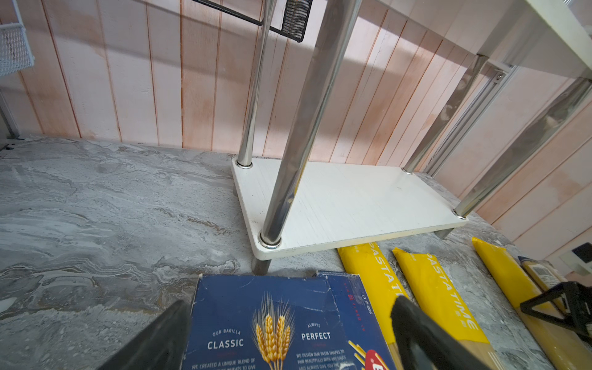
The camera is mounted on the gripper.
> how should the end effector move to reach the Barilla box at (272, 322), relative to itself
Left 0.7 in; down 3.7 in; forward 2.0 in.
